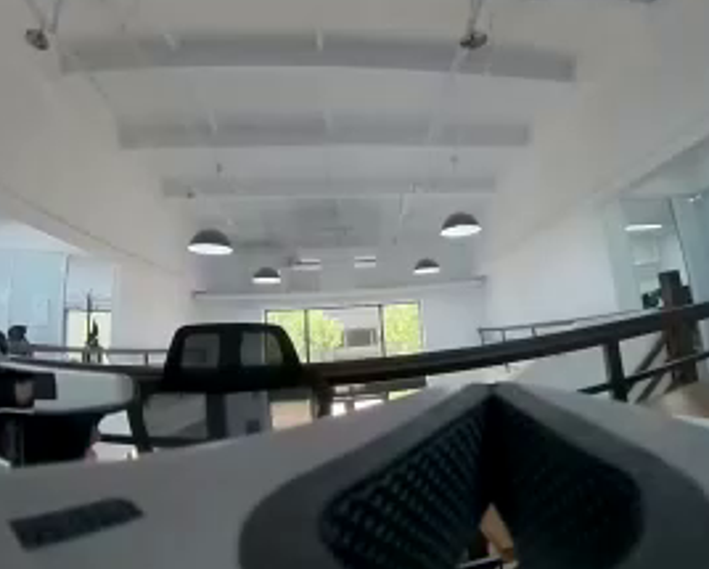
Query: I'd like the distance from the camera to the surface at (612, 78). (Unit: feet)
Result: The camera is 9.5 ft from the surface at (612, 78).
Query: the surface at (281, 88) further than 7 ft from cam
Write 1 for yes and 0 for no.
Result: 1
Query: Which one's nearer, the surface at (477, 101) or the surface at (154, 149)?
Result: Looks like the surface at (477, 101).
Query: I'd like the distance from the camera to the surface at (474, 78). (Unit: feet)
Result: 12.1 ft.
